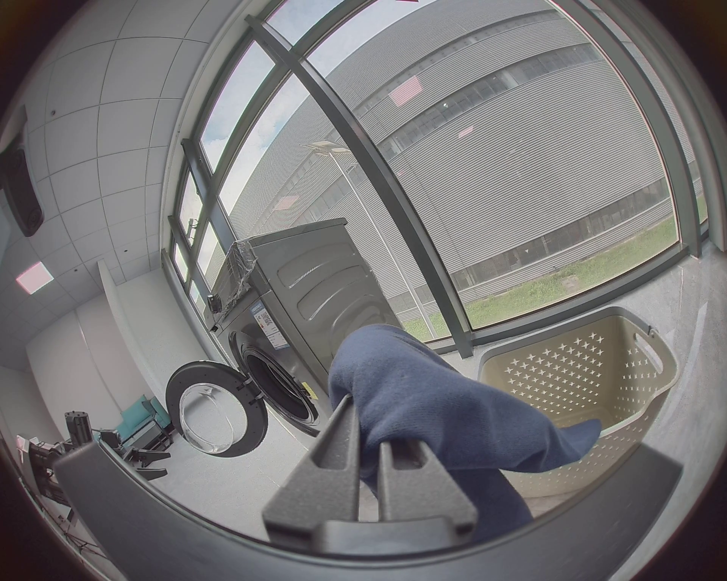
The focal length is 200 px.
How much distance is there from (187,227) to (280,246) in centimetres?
259.8

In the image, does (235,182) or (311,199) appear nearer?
(311,199)

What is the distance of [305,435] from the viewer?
635 mm

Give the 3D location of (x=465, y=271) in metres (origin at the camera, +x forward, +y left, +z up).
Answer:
(0.908, -0.502, 0.090)

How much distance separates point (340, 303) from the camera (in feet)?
1.654

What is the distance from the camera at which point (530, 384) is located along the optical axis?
37.6cm

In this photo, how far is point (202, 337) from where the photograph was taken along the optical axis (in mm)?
3138

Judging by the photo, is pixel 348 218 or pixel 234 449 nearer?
pixel 234 449

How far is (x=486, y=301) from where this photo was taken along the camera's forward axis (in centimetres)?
90.8

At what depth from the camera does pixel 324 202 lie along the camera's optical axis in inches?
43.01

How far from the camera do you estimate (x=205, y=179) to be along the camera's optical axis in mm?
1507

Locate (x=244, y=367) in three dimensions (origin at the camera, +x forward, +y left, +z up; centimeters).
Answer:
(67.2, 47.4, -30.9)

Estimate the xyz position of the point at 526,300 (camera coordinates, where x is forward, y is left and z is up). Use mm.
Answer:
(805, -811, -53)

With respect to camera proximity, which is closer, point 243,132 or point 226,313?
point 226,313

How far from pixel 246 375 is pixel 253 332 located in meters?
0.407

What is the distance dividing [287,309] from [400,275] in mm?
777

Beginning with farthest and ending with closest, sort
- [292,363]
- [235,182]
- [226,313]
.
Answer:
[235,182], [226,313], [292,363]

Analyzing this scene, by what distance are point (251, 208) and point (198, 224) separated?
4.021ft

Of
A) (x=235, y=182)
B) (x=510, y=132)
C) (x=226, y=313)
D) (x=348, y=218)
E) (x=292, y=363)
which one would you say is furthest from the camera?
(x=235, y=182)

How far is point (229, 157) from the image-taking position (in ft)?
4.191

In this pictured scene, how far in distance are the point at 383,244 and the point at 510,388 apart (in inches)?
33.23

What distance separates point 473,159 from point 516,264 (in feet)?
1.698

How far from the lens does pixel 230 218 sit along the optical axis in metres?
1.605
